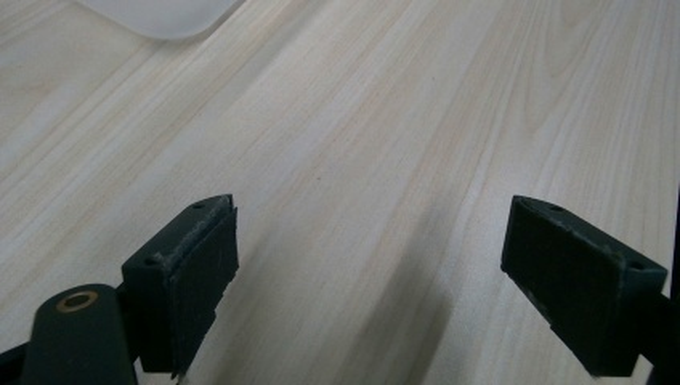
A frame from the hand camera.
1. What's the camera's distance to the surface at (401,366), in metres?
0.11 m
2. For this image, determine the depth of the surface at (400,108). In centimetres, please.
15 cm
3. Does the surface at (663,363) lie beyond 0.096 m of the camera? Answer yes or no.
no
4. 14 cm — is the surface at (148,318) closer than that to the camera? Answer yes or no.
yes
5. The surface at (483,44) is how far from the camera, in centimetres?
17 cm
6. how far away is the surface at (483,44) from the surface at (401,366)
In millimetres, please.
153 mm
